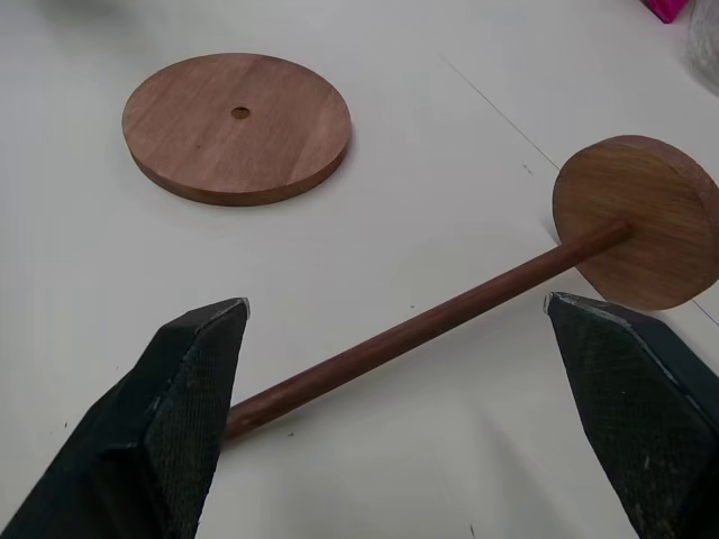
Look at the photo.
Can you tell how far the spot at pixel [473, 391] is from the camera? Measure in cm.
19.4 centimeters
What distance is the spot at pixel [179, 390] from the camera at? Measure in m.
0.066 meters
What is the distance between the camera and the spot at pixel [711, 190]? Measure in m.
0.190 meters
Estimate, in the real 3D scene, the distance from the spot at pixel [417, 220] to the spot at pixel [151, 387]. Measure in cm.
21.6 centimeters
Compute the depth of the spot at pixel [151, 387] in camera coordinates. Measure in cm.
6.3 centimeters
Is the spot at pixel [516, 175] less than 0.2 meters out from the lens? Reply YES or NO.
NO
